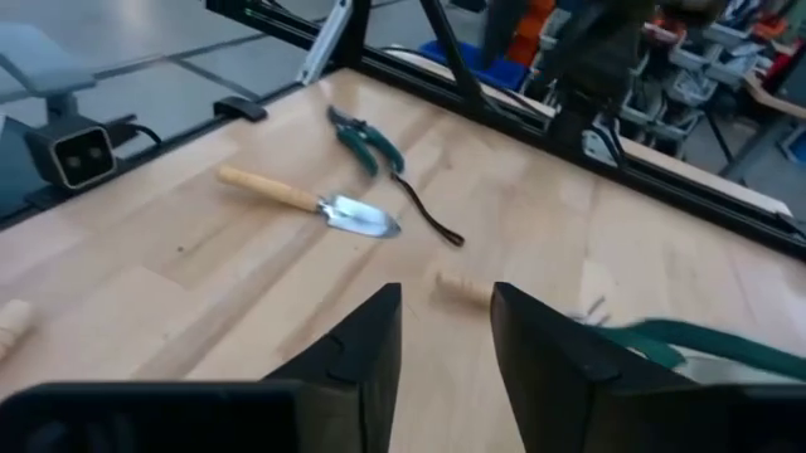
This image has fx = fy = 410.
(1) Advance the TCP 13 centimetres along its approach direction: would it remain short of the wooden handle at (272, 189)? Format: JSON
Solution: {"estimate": true}
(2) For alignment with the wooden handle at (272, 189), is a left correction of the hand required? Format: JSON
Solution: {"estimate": true}
